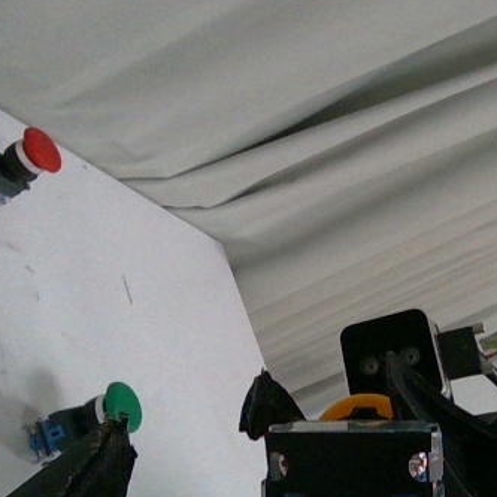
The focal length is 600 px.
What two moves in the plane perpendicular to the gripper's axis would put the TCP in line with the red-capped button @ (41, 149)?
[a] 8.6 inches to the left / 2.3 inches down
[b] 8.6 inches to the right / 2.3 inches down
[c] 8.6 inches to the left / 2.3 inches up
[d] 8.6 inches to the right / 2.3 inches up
a

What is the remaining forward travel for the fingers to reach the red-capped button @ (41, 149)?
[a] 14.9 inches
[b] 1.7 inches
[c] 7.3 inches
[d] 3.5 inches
a

